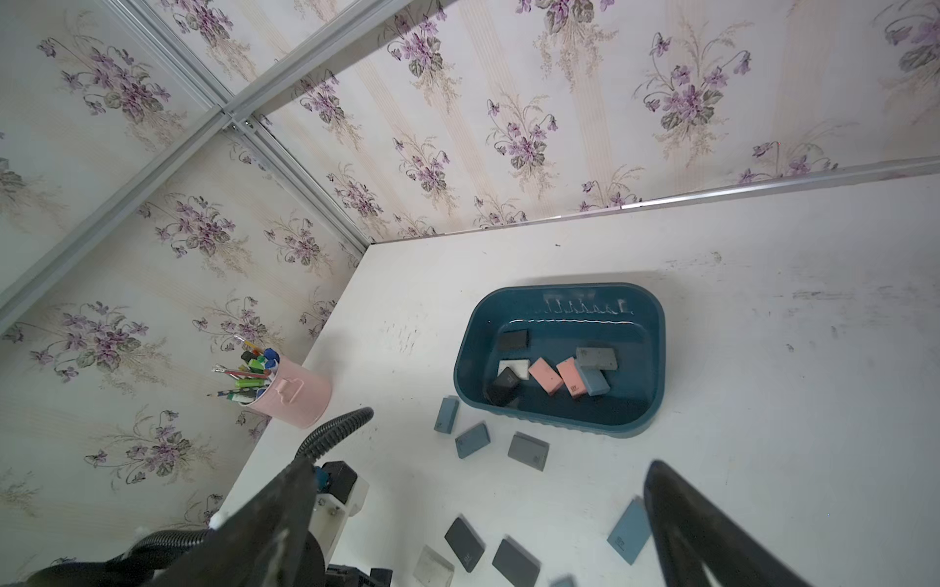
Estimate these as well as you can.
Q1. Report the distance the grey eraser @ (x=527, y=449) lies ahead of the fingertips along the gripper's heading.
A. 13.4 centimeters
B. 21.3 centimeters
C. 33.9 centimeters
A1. B

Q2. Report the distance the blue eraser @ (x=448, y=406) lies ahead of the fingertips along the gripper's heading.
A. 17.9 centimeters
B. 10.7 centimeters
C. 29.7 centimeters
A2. C

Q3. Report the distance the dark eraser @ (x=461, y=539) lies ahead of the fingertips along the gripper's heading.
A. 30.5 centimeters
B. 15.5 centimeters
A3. B

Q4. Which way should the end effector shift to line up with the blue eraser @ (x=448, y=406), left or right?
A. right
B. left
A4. B

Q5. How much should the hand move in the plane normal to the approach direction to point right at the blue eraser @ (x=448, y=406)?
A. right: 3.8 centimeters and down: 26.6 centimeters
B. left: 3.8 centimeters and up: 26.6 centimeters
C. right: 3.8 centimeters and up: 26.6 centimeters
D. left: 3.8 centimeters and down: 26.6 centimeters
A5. D

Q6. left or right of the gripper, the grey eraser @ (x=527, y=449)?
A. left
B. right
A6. B

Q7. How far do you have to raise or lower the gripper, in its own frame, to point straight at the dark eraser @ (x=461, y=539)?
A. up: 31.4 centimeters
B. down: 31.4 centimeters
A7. B

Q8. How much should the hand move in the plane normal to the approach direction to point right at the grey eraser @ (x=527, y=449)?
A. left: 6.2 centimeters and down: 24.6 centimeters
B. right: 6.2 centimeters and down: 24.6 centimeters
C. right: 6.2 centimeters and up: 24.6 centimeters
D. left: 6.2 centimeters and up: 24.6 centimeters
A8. B

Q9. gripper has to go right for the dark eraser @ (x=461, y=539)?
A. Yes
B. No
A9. B

